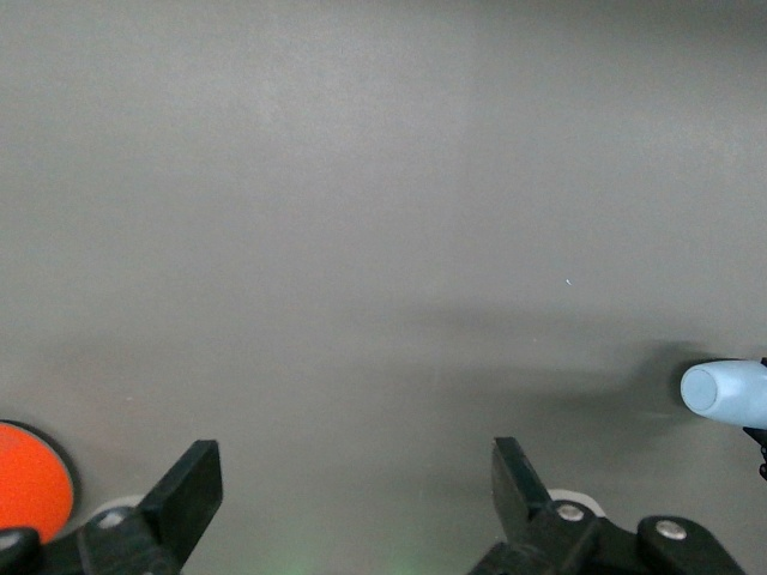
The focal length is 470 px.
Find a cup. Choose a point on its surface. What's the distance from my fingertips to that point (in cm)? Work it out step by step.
Where the fingertips would meet: pixel (358, 468), depth ≈ 16.4 cm
Cup: pixel (726, 391), depth ≈ 48.2 cm
Ahead = object depth - fingertip depth = 48.2 - 16.4 = 31.8 cm
Right of the fingertips ≈ 36.6 cm
Down from the fingertips ≈ 4.1 cm
Total distance = √(ahead² + right² + down²) = √(31.8² + 36.6² + 4.1²) = 48.7 cm
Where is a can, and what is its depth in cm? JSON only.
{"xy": [29, 480], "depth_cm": 56.4}
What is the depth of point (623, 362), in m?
0.548
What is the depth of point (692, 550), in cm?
9.1
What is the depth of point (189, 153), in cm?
50.7
